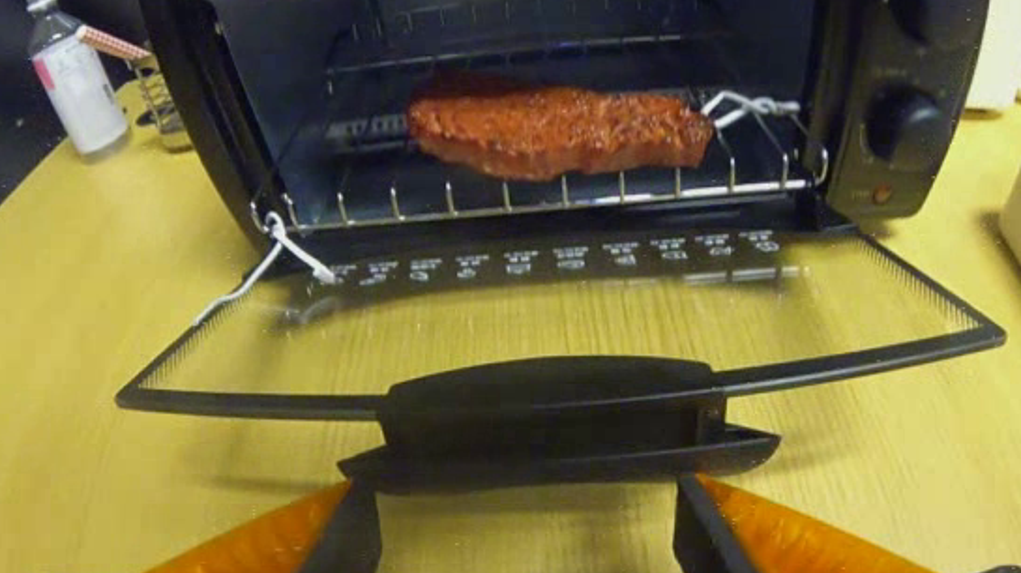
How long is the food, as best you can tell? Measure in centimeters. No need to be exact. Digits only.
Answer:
13
